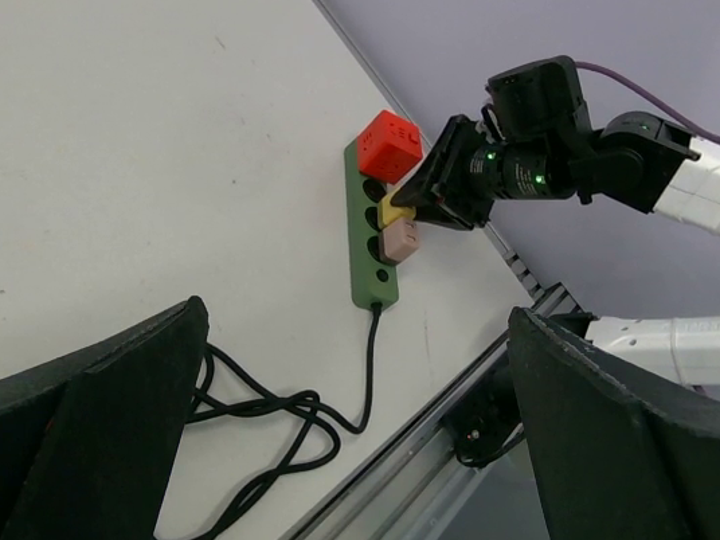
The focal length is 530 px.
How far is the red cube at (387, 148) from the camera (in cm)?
66.6
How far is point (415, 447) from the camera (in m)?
0.539
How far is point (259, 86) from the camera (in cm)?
69.4
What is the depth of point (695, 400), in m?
0.083
